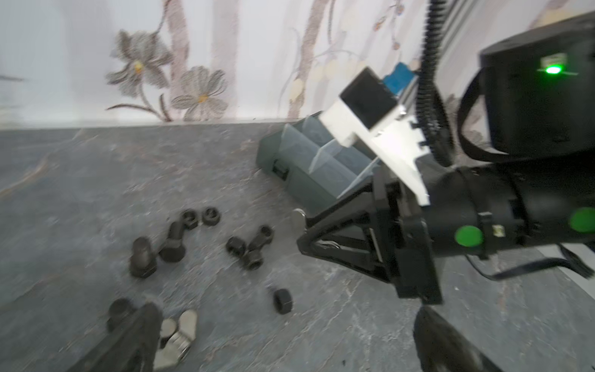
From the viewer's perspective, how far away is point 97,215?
0.277 meters

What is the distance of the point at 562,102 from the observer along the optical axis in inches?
5.17

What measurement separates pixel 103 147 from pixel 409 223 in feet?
1.277

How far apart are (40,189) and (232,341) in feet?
0.867

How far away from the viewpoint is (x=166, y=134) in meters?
0.397

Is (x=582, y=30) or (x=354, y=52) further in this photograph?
(x=354, y=52)

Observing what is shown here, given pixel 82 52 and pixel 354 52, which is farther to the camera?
pixel 354 52

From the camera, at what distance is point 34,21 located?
287 millimetres

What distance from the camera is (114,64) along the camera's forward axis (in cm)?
35.8

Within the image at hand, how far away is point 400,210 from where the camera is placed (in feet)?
0.564

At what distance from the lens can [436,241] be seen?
0.179m

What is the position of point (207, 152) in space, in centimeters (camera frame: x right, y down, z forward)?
(-14.5, -5.1, 40.1)

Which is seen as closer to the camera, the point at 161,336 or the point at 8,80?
the point at 161,336

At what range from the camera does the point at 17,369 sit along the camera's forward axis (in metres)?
0.185

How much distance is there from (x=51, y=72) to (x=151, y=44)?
0.134m

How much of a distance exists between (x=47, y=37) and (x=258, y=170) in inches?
12.54

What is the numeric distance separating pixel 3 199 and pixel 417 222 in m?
0.392

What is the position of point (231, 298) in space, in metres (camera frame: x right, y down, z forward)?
(-0.069, 0.109, 0.269)

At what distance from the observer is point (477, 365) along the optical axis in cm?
7.0

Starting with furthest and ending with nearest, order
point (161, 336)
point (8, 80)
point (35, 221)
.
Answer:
point (8, 80) → point (35, 221) → point (161, 336)

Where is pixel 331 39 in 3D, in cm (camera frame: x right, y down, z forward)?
(7.2, -29.2, 52.7)

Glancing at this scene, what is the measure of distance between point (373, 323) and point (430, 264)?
0.576ft

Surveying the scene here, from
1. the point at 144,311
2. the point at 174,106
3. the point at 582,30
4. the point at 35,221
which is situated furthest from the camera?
the point at 174,106
